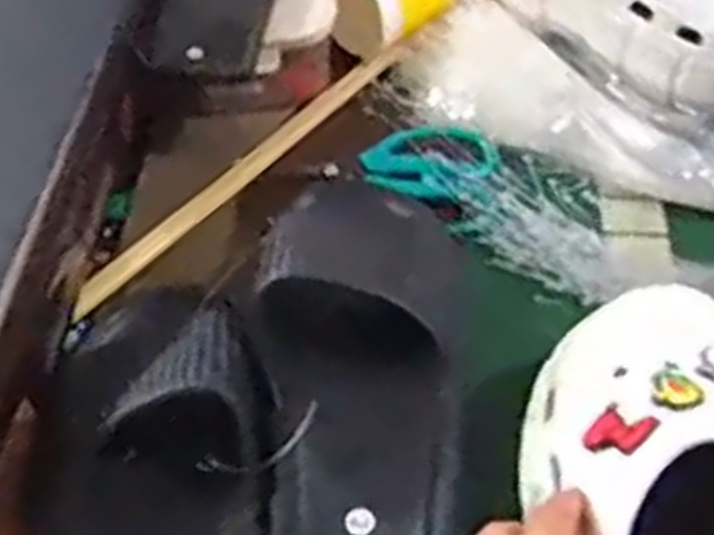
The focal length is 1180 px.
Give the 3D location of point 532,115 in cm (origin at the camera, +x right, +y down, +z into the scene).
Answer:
(11.4, -9.9, 75.5)

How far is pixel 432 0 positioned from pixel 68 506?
0.416 meters

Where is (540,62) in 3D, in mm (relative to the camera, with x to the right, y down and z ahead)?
(126, -141, 796)

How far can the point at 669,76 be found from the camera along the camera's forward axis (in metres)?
0.752

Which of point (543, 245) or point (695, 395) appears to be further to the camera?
point (543, 245)

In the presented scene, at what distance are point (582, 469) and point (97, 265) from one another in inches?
13.28

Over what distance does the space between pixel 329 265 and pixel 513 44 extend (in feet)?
0.918

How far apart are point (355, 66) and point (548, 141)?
148mm

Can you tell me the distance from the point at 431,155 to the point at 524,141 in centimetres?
6.8

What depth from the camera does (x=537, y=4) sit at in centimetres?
79.3

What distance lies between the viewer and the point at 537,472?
0.541m

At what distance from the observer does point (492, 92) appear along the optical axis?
0.769 metres

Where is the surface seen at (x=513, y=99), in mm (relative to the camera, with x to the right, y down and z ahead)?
(103, -111, 766)

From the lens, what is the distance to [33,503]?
1.891 ft

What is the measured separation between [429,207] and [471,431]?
0.526 ft

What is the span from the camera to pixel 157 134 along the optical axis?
74.1cm

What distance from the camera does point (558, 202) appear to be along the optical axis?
0.695 metres

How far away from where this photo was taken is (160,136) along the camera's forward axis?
745mm

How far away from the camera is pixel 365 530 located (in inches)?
22.32
